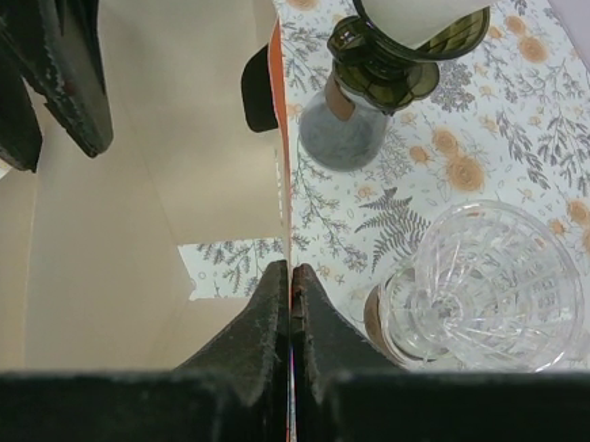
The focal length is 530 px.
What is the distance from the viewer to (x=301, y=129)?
55.7 cm

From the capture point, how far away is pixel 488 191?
57.9 cm

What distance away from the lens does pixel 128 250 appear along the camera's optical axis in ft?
0.594

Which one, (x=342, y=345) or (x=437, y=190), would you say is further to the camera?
(x=437, y=190)

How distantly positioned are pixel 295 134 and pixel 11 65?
439mm

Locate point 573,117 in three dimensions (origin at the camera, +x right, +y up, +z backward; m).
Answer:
(0.341, 0.127, -0.643)

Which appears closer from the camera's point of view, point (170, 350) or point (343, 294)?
point (170, 350)

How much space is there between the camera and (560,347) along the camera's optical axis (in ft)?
0.983

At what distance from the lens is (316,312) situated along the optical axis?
0.106 metres

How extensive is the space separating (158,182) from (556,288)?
24.3 cm

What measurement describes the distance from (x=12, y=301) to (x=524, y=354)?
271 mm

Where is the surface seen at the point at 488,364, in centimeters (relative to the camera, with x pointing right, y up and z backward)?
(11.0, -8.1, -30.1)

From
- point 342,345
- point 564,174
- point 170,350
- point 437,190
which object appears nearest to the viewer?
point 342,345

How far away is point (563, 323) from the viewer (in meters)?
0.306

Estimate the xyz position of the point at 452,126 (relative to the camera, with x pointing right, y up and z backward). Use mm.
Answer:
(179, 107, -600)

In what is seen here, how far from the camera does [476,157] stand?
0.592m

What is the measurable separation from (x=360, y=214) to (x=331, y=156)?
6.6 centimetres

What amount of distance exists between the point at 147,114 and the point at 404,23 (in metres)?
0.243

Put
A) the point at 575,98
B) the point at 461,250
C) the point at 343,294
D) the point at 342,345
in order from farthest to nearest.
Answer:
the point at 575,98
the point at 343,294
the point at 461,250
the point at 342,345

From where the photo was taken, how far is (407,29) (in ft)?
1.221

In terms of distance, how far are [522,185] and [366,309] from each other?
0.288m

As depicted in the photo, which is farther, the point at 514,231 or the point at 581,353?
the point at 581,353

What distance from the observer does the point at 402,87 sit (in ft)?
1.408
